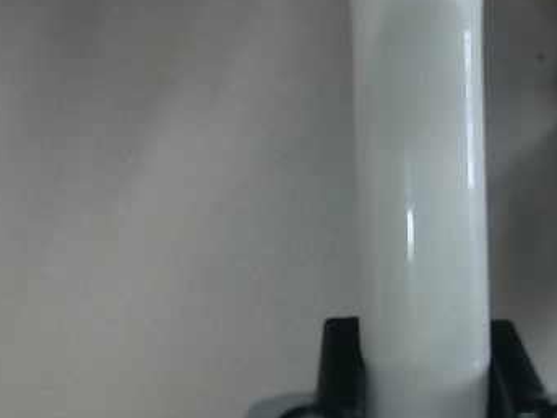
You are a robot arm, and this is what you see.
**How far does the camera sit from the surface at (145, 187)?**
0.203 m.

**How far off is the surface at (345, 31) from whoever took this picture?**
0.196 m.

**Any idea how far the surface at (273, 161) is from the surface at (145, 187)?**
0.034 m.

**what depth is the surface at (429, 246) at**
0.132 m.

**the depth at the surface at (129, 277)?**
0.212 m.

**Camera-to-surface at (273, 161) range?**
0.206 m.

